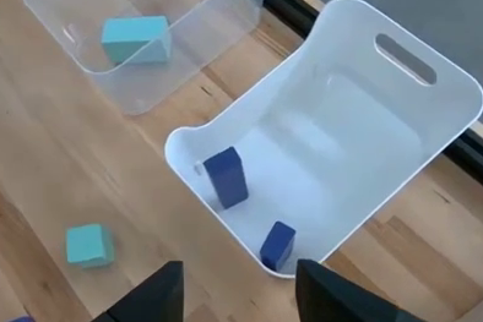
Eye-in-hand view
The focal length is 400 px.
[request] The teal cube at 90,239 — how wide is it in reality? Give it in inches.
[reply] 1.5 in
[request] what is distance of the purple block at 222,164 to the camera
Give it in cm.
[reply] 27.7 cm
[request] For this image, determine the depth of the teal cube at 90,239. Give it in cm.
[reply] 32.7 cm
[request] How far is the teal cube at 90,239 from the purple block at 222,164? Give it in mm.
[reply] 131 mm
